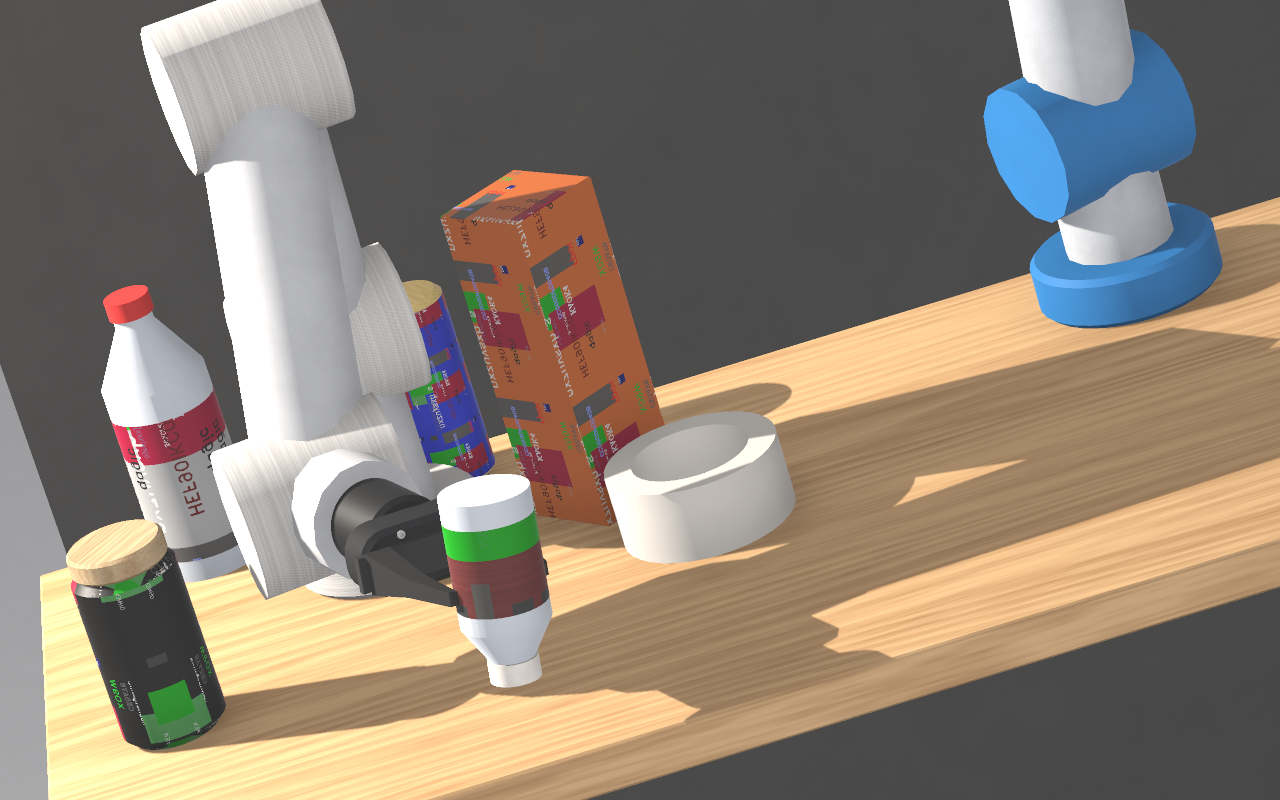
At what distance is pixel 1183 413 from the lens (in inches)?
132.02

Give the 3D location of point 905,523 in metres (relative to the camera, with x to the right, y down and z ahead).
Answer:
(0.162, 0.075, 3.318)

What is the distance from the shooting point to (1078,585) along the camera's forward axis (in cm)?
317.4

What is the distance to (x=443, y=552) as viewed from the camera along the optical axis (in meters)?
3.155

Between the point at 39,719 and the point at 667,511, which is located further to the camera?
the point at 39,719

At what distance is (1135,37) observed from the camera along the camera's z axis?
11.480 feet

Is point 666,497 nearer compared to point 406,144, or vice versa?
point 666,497

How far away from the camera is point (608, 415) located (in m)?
3.426

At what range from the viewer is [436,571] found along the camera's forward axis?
316.2cm

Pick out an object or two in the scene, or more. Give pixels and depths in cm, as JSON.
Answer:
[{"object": "jar", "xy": [145, 635], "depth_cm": 327.9}]

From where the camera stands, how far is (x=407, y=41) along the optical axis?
383.0 cm

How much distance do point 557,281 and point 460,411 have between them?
0.603 ft

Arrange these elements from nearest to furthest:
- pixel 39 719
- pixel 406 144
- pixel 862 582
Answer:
pixel 862 582
pixel 406 144
pixel 39 719

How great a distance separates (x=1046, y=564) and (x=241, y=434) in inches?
34.96

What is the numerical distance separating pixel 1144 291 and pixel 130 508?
835mm

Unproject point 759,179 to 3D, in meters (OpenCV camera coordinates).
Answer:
(0.086, -0.158, 3.898)

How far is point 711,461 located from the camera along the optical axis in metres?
3.427

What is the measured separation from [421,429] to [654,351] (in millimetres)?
432
